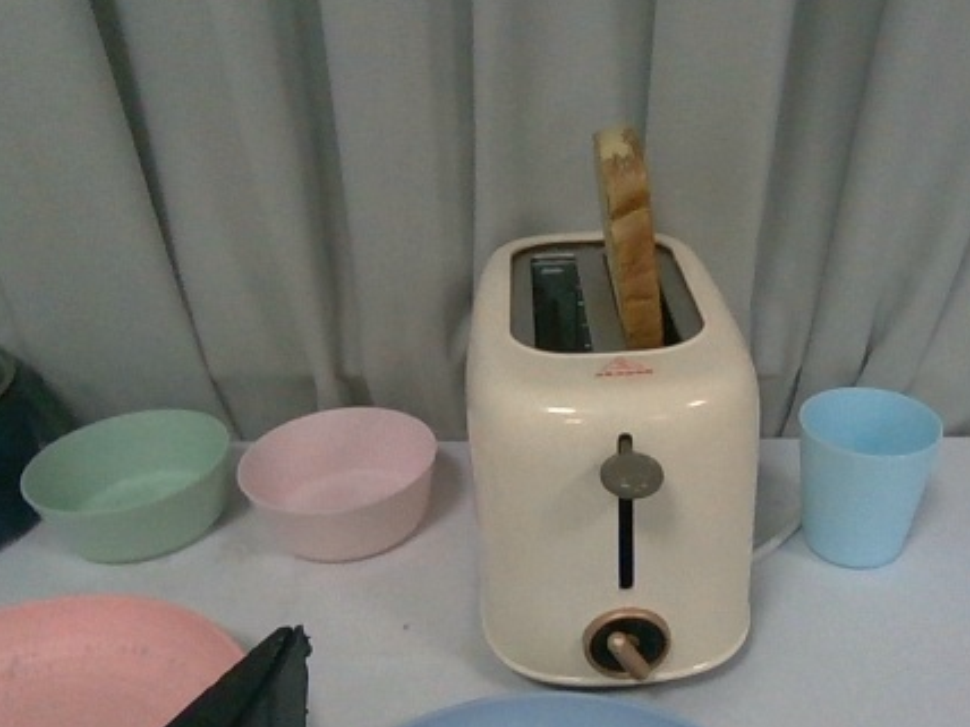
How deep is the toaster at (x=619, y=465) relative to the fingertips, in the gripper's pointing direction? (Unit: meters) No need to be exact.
Looks like 0.22 m.
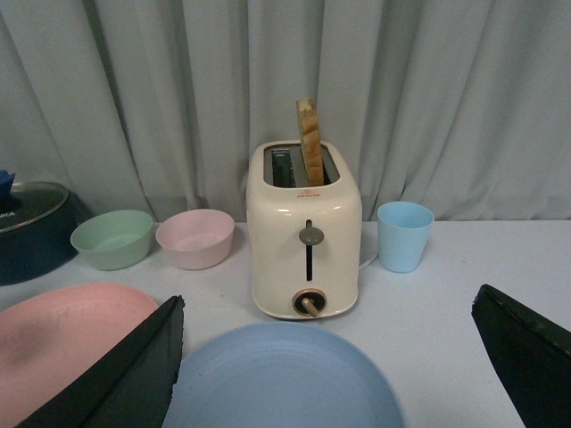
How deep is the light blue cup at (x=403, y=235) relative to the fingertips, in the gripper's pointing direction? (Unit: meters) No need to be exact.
Looks like 0.32 m.
